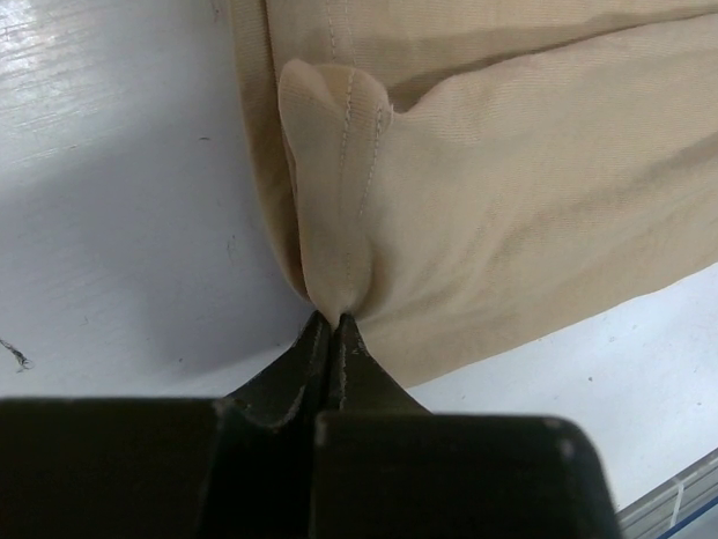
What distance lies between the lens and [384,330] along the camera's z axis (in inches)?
6.08

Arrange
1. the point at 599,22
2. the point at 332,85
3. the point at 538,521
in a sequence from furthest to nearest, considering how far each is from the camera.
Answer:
the point at 599,22
the point at 332,85
the point at 538,521

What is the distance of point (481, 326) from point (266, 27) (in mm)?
125

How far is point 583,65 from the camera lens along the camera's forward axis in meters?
0.133

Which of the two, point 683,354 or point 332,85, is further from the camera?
point 683,354

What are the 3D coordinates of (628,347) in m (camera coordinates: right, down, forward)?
(0.140, 0.040, 0.234)

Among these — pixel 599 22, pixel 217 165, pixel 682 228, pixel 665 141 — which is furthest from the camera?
pixel 682 228

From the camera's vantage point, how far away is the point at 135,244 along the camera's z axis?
0.390 ft

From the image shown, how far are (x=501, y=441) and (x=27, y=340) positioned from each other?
0.132 metres

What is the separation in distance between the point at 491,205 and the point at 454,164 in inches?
1.21

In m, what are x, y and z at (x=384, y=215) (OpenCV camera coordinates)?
(0.007, -0.014, 0.119)

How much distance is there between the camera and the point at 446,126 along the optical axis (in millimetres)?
110

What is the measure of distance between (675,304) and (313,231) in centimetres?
20.9

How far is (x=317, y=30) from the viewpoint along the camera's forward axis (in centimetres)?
10.9

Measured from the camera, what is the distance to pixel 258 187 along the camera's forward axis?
120 millimetres

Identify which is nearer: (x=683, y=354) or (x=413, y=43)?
(x=413, y=43)

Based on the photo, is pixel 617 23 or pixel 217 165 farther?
pixel 617 23

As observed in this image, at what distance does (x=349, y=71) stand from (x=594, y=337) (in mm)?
184

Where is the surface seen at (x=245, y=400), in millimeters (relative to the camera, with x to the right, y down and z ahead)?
(-19, 22, 77)

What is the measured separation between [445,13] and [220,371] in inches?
4.94

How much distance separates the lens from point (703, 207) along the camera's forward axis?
194mm

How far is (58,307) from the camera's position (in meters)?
0.118

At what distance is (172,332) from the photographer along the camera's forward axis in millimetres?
134
